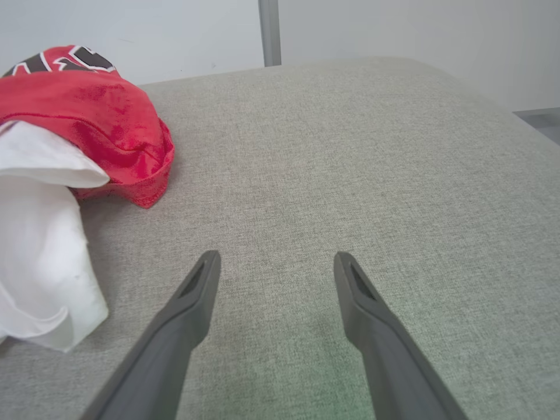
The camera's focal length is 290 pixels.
Input: Depth reading at the surface at (386,239) (mm)? Return JSON.
Output: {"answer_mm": 167}
Input: How far away does the surface at (410,258) sit from the point where this was shot (mm)? Return JSON.
Output: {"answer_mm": 158}
Input: Out of the surface at (138,48) and the surface at (12,363), which is closer in? Return JSON.
Output: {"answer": "surface at (12,363)"}
